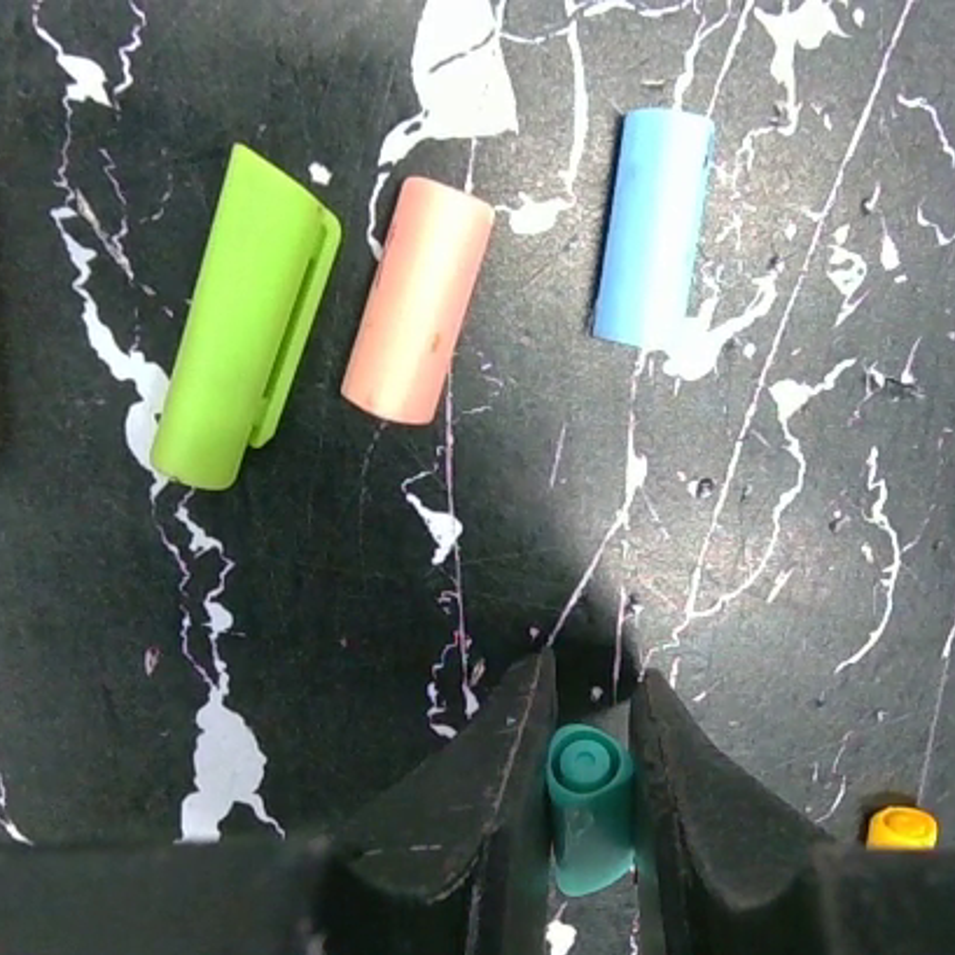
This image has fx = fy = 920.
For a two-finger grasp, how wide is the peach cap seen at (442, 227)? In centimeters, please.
About 1.2 cm, judging by the image.
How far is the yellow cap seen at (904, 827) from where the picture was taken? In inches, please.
Roughly 6.8 in.
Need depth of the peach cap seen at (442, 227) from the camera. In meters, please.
I'd say 0.115 m.
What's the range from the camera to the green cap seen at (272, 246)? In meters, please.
Roughly 0.110 m.
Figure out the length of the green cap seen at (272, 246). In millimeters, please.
It comes to about 40 mm.
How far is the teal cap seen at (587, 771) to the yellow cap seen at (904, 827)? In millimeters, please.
About 77 mm, straight-line.
